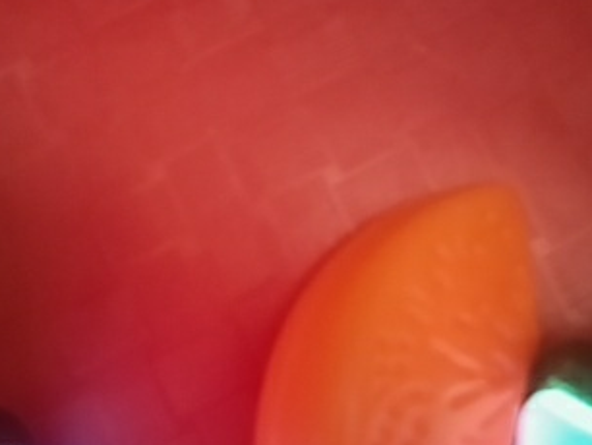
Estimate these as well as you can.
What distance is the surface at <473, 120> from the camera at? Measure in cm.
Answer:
About 6.8cm
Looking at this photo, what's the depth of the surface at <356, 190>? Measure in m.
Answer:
About 0.066m
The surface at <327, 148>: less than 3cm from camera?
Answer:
No
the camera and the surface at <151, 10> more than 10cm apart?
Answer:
No
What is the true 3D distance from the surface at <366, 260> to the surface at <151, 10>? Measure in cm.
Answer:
About 3.5cm
